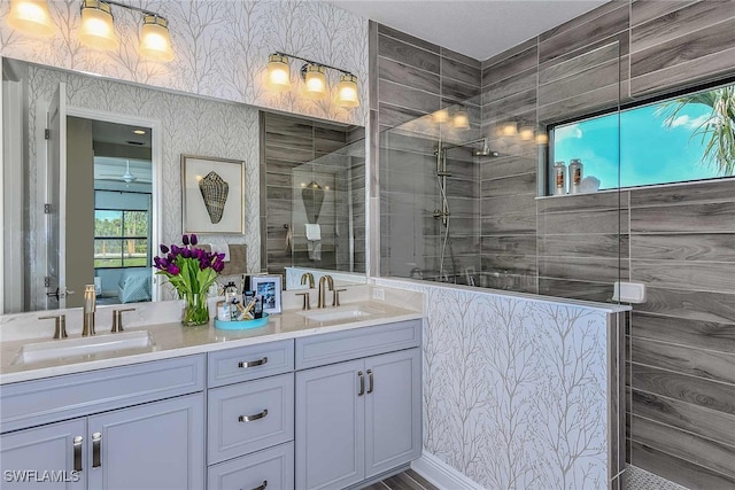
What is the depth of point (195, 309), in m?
1.850
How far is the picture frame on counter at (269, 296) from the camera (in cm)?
211.7
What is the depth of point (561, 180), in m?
1.901
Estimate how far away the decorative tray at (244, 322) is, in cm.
179.8
